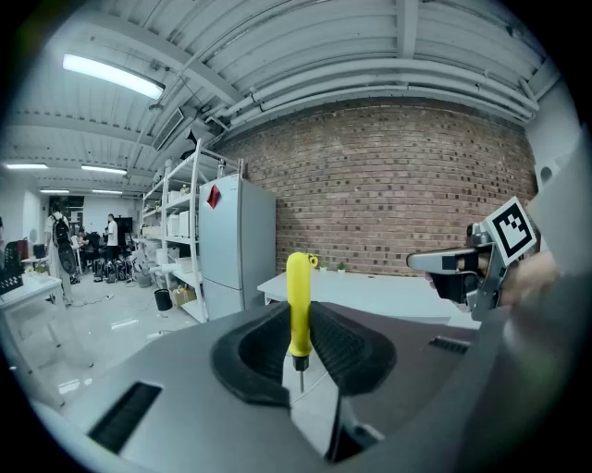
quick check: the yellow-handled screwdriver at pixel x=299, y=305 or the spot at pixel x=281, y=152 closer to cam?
I'd say the yellow-handled screwdriver at pixel x=299, y=305.
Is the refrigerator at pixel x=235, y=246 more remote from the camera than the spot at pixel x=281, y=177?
no
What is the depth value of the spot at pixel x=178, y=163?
1.93m from the camera.
